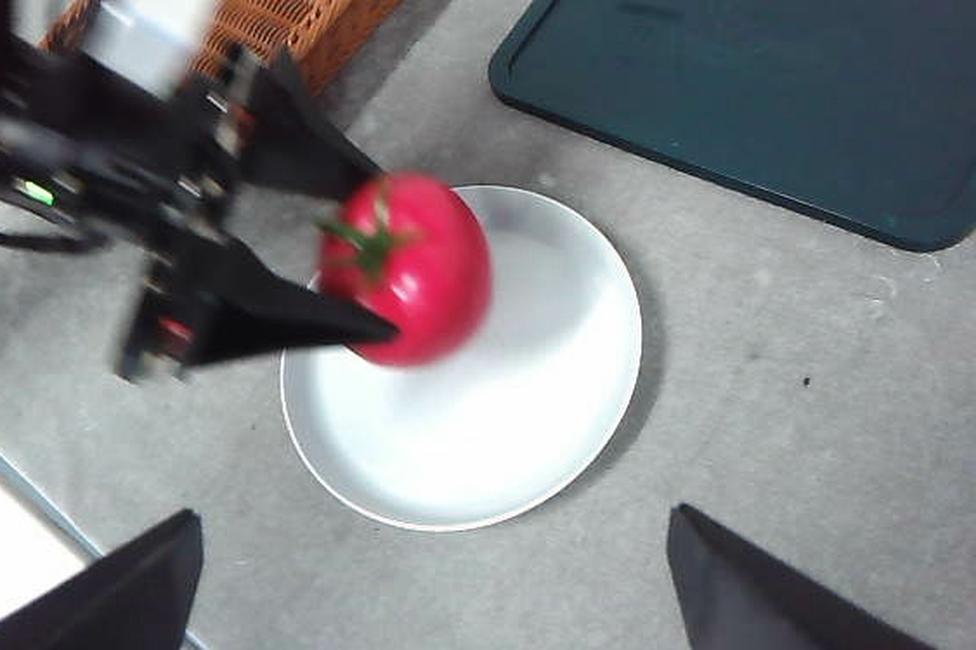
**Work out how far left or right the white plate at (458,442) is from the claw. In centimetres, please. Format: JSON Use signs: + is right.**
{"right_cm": 1.1}

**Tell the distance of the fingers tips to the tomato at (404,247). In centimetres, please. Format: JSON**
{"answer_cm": 18.2}

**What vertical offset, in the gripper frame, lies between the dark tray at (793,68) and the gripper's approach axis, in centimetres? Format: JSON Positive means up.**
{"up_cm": 5.8}

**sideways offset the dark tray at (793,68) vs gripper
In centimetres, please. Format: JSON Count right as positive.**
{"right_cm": 18.6}

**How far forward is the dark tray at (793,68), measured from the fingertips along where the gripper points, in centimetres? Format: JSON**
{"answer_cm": 32.8}

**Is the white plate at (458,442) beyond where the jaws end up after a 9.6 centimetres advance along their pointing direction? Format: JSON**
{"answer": true}

